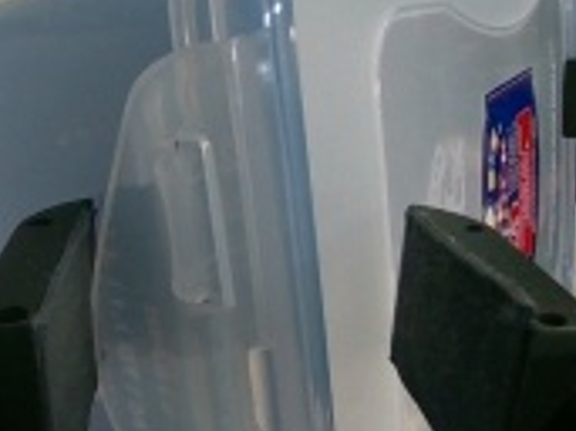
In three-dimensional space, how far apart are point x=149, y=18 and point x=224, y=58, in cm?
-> 1.8cm
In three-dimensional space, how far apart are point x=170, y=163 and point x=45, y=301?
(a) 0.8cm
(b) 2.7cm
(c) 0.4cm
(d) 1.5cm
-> b
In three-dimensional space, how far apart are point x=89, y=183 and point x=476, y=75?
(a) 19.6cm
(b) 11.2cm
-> b
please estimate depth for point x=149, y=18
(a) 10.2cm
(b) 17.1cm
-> a
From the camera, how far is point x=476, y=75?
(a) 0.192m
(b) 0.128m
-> a
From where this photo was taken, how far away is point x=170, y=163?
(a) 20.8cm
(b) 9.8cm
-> b
